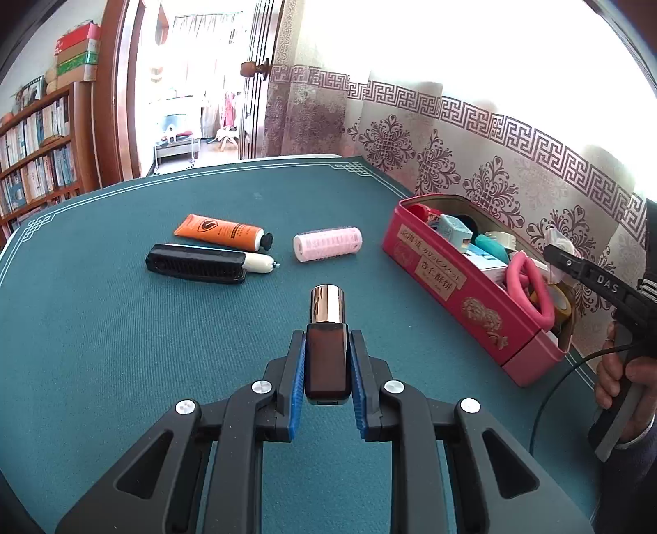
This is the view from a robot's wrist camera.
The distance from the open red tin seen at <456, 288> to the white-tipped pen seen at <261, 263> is 18.6 centimetres.
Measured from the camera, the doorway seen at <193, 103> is 310.2 centimetres away.
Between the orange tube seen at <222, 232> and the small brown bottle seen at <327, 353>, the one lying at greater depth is the orange tube.
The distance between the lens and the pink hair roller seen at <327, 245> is 25.0 centimetres.
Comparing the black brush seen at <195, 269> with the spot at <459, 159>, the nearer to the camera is the black brush seen at <195, 269>.
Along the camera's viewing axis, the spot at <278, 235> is 27.9 centimetres out.
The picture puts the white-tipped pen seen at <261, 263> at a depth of 22.4 centimetres.
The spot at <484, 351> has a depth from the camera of 20.2 centimetres.
